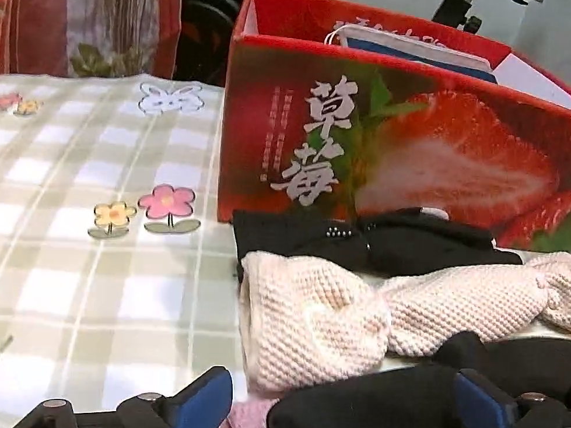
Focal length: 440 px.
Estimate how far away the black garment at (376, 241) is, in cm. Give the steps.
Real size ≈ 4.0 cm
Endpoints: (376, 214), (377, 276)
Size in pixels = √((377 - 376)² + (276 - 214)²) = 62 px
Depth = focal length · real size / size in pixels = 440 · 4.0 / 62 = 28.4 cm
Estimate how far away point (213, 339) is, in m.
0.221
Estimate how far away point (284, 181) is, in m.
0.273
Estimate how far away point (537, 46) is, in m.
0.995
